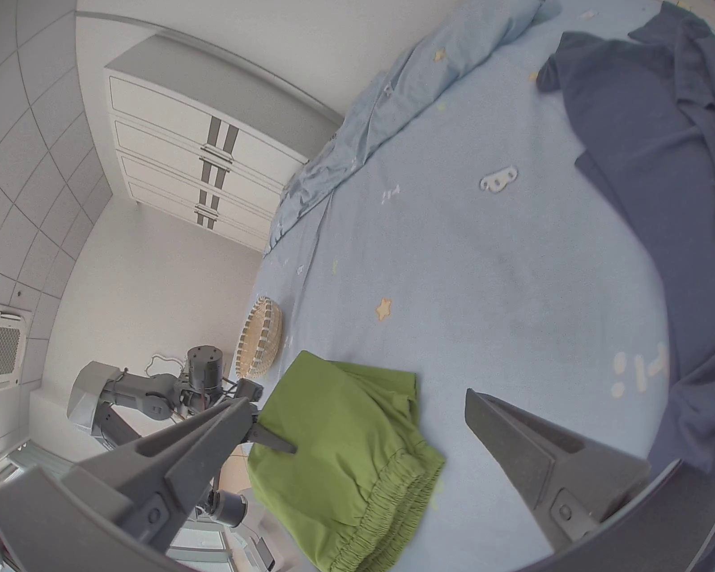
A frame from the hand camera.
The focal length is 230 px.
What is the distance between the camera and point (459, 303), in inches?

Approximately 9.8 inches.

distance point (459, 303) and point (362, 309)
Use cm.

Approximately 18.0 centimetres.

